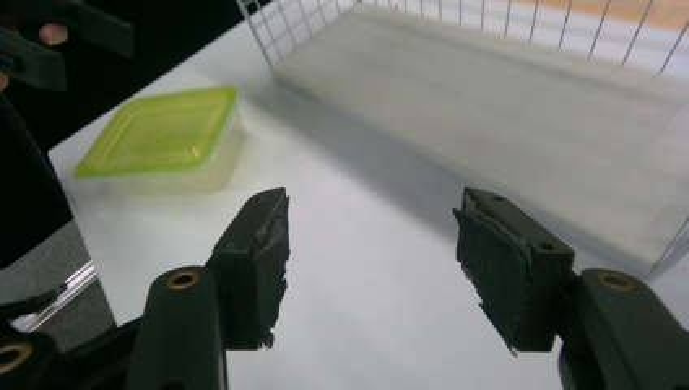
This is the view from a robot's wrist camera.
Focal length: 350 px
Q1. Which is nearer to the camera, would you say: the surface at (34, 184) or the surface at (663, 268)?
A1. surface at (663, 268)

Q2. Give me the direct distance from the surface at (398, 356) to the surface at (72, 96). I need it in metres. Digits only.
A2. 1.14

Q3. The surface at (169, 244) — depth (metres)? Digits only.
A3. 0.32

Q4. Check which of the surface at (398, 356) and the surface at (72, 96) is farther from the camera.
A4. surface at (72, 96)

